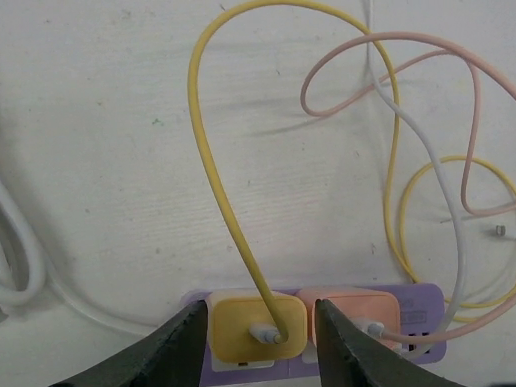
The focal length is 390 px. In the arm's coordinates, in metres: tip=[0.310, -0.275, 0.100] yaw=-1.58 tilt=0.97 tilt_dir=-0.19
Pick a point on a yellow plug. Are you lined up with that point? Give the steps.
Yellow plug: at (257, 326)
Where the gripper would land if lowered straight down: (253, 305)
Error right in the image ≈ 0.001 m
Error up in the image ≈ -0.008 m
Image right, in the arm's axes = (cos(yaw), sin(yaw)) = (cos(-1.58), sin(-1.58)) = (-0.009, -1.000)
Image up, in the arm's axes = (-sin(yaw), cos(yaw)) = (1.000, -0.009)
Move = error right × image right + error up × image up = 0.001 × (-0.009, -1.000) + (-0.008) × (1.000, -0.009) = (-0.008, -0.001) m
Target = tip + move = (0.310, -0.275) + (-0.008, -0.001) = (0.302, -0.276) m
Distance to move = √((-0.008)² + (-0.001)²) = 0.008 m
Lined up (within 0.02 m)? 0.008 < 0.02, so yes
